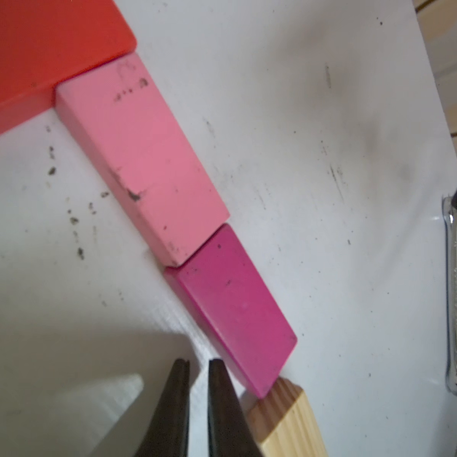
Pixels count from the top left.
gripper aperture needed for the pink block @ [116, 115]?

about 3.1 centimeters

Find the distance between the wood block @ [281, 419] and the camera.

about 10.5 centimeters

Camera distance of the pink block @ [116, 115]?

about 7.9 centimeters

